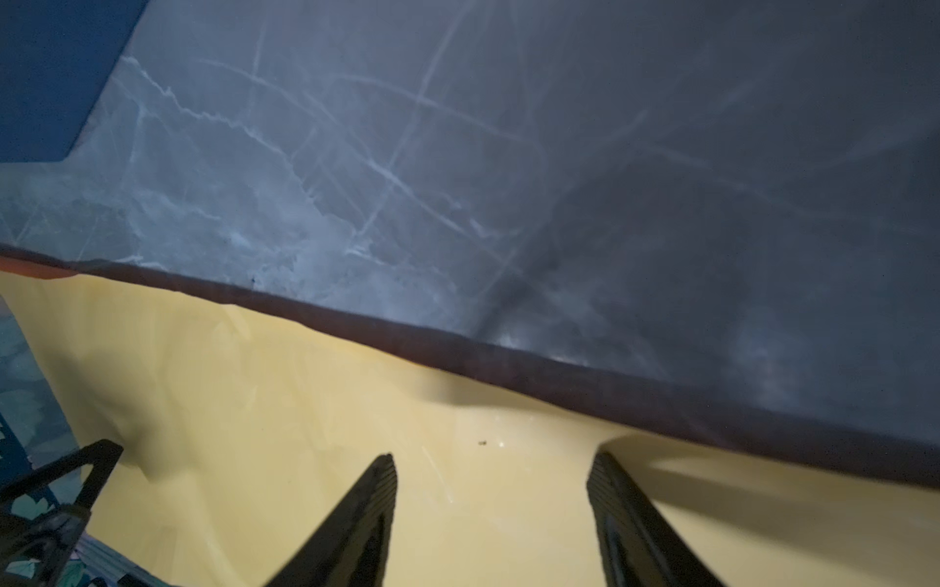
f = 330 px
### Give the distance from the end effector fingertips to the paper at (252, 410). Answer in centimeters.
13.1 centimeters in a straight line.

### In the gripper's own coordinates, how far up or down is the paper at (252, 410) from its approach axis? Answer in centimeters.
You'd move 3.5 centimeters down.

